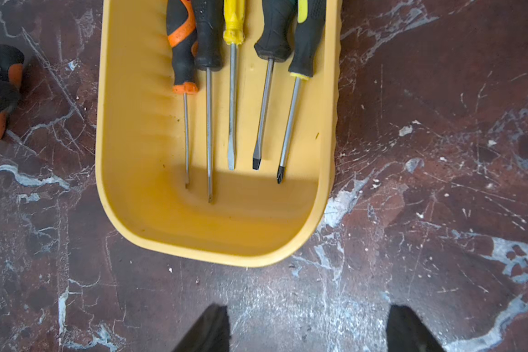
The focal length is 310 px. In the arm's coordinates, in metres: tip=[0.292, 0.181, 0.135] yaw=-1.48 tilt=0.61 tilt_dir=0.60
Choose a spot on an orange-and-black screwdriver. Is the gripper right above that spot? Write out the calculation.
Orange-and-black screwdriver: pixel (180, 15)
Spot straight below the gripper: (368, 229)
Error right in the picture ≈ -0.142 m
Error up in the picture ≈ 0.151 m
Picture right, in the arm's axes = (cos(yaw), sin(yaw)) = (cos(-1.48), sin(-1.48)) = (0.091, -0.996)
Picture up, in the arm's axes = (-sin(yaw), cos(yaw)) = (0.996, 0.091)
Move = error right × picture right + error up × picture up = -0.142 × (0.091, -0.996) + 0.151 × (0.996, 0.091) = (0.137, 0.155) m
Goal = tip + move = (0.292, 0.181) + (0.137, 0.155) = (0.429, 0.336) m
Distance to move = √(0.137² + 0.155²) = 0.207 m
Lined up (within 0.02 m)? 0.207 ≥ 0.02, so no
